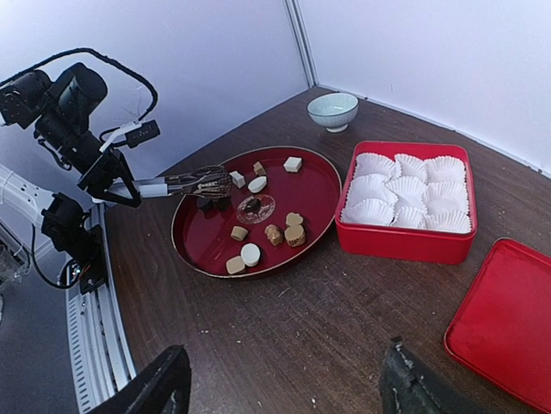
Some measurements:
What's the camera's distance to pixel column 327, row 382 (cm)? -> ~27.4cm.
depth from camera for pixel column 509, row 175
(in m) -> ~0.395m.
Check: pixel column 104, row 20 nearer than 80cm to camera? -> Yes.
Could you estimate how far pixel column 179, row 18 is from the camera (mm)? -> ~585mm.
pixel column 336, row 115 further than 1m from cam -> No.
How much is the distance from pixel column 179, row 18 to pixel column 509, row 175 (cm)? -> ~78.1cm.
